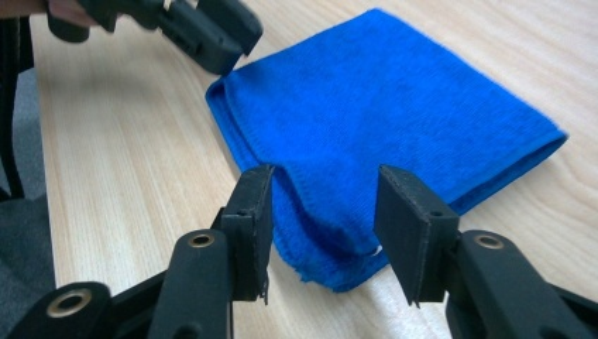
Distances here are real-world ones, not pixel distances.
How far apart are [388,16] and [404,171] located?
0.159 meters

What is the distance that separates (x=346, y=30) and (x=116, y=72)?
19.3 centimetres

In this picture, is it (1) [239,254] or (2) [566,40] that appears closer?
(1) [239,254]

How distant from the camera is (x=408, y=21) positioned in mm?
248

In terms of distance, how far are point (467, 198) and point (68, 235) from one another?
21.2 cm

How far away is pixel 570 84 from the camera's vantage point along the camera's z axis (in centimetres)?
19.2

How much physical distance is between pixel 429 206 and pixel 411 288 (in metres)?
0.021

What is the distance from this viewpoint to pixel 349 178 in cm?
14.9

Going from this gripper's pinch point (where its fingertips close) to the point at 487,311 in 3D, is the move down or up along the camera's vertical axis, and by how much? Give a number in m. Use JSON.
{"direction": "down", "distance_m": 0.017}

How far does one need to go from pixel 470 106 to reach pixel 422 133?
0.099 feet

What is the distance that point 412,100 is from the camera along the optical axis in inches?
6.66

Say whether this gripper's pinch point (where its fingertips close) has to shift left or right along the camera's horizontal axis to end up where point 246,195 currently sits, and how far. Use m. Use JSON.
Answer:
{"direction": "left", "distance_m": 0.022}

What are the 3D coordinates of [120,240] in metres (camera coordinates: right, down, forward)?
(-0.096, 0.039, 0.165)

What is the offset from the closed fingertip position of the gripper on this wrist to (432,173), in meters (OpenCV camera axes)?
(0.053, -0.005, 0.028)

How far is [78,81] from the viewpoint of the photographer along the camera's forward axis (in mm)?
256

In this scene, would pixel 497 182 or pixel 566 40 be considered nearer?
pixel 497 182

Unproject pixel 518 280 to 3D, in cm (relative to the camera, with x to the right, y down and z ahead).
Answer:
(3.9, 2.0, 5.4)

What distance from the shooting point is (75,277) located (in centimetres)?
15.6

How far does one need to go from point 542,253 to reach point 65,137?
29.4 centimetres

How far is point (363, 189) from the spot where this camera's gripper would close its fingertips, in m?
0.035

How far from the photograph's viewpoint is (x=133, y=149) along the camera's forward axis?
0.666ft

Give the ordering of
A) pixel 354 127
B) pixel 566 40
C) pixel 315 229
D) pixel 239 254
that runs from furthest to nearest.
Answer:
1. pixel 566 40
2. pixel 354 127
3. pixel 315 229
4. pixel 239 254

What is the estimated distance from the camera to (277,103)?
0.618 feet

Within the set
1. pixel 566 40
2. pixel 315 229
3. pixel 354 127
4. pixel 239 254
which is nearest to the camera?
pixel 239 254

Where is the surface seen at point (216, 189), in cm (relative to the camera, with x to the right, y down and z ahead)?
(-4.7, 1.2, 17.7)

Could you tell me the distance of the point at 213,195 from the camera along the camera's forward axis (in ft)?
0.573

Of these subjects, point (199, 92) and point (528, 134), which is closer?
point (528, 134)
